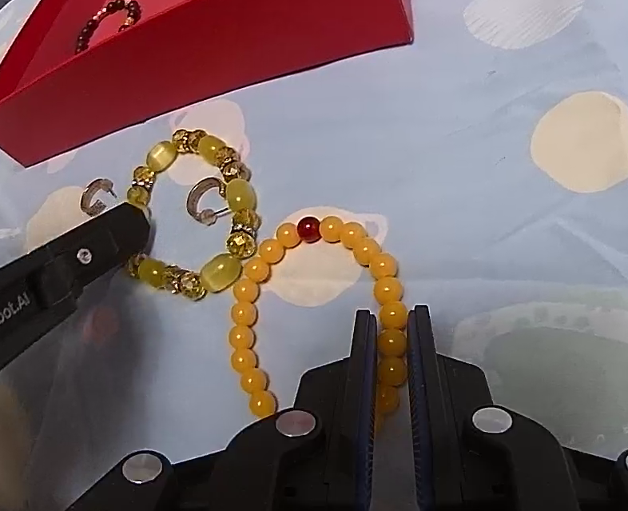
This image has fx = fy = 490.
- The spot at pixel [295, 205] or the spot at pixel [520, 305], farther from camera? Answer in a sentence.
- The spot at pixel [295, 205] is further away.
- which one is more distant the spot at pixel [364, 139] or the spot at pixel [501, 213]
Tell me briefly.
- the spot at pixel [364, 139]
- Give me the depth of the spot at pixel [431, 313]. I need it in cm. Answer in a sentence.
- I'd say 12.9 centimeters.
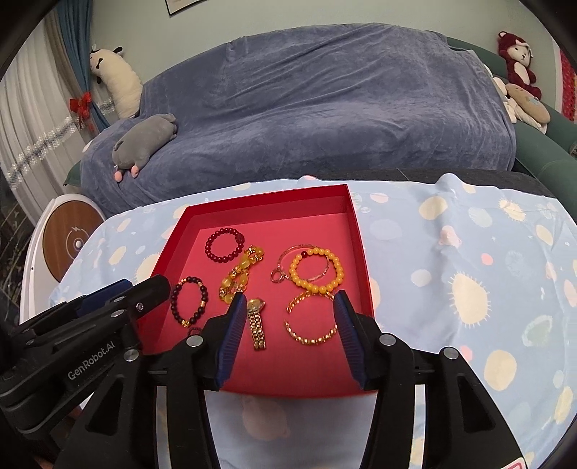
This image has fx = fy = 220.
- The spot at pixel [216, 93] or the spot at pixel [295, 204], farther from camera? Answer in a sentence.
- The spot at pixel [216, 93] is further away.
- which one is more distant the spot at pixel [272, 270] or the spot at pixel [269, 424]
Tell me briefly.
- the spot at pixel [272, 270]
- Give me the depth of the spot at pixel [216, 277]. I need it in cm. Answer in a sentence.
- I'd say 27.7 centimeters.
